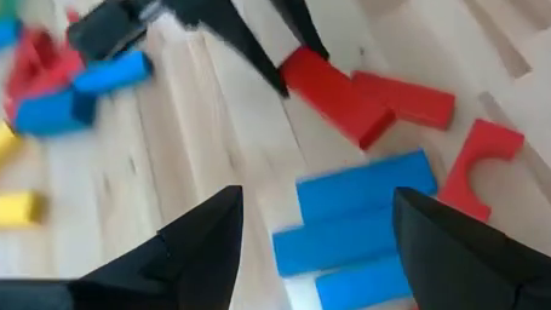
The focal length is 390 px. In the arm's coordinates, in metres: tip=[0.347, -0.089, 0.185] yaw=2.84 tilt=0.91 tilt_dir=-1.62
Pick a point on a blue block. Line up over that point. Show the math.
Blue block: pixel (367, 285)
Where the gripper would land: (381, 288)
Offset right in the image ≈ -0.008 m
Offset up in the image ≈ 0.003 m
Image right, in the arm's axes = (cos(yaw), sin(yaw)) = (cos(2.84), sin(2.84)) = (-0.955, 0.297)
Image up, in the arm's axes = (-sin(yaw), cos(yaw)) = (-0.297, -0.955)
Move = offset right · image right + offset up · image up = -0.008 · (-0.955, 0.297) + 0.003 · (-0.297, -0.955) = (0.007, -0.005) m
Target = tip + move = (0.347, -0.089) + (0.007, -0.005) = (0.354, -0.094) m
Length of the move = √(0.007² + (-0.005)²) = 0.009 m
Lined up to begin with (within 0.02 m)? 0.009 < 0.02, so yes
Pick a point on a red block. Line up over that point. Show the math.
Red block: pixel (361, 119)
Where the gripper would land: (381, 288)
Offset right in the image ≈ 0.007 m (measured parallel to the ground, though from here the point appears left of the landing spot)
Offset up in the image ≈ 0.067 m
Image right, in the arm's axes = (cos(yaw), sin(yaw)) = (cos(2.84), sin(2.84)) = (-0.955, 0.297)
Image up, in the arm's axes = (-sin(yaw), cos(yaw)) = (-0.297, -0.955)
Move = offset right · image right + offset up · image up = 0.007 · (-0.955, 0.297) + 0.067 · (-0.297, -0.955) = (-0.027, -0.062) m
Target = tip + move = (0.347, -0.089) + (-0.027, -0.062) = (0.320, -0.151) m
Length of the move = √((-0.027)² + (-0.062)²) = 0.068 m
Lined up to begin with (within 0.02 m)? 0.068 ≥ 0.02, so no
